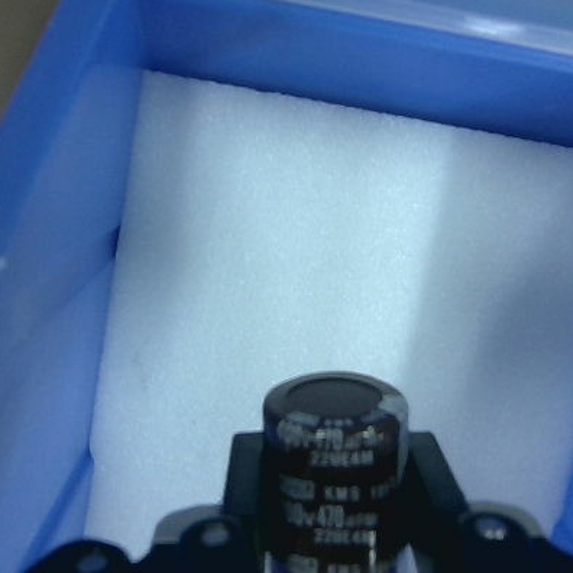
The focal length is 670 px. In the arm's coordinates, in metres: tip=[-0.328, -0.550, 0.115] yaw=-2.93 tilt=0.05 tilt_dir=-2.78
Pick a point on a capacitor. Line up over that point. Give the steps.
Capacitor: pixel (334, 427)
Spot straight below the gripper: (333, 472)
Offset right in the picture ≈ -0.003 m
Offset up in the picture ≈ 0.022 m
Picture right, in the arm's axes = (cos(yaw), sin(yaw)) = (cos(-2.93), sin(-2.93)) = (-0.978, -0.210)
Picture up, in the arm's axes = (-sin(yaw), cos(yaw)) = (0.210, -0.978)
Move = offset right * picture right + offset up * picture up = -0.003 * (-0.978, -0.210) + 0.022 * (0.210, -0.978) = (0.008, -0.021) m
Target = tip + move = (-0.328, -0.550) + (0.008, -0.021) = (-0.320, -0.571) m
Distance to move = sqrt(0.008^2 + (-0.021)^2) = 0.022 m
Lined up before moving (within 0.02 m)? 0.022 >= 0.02, so no
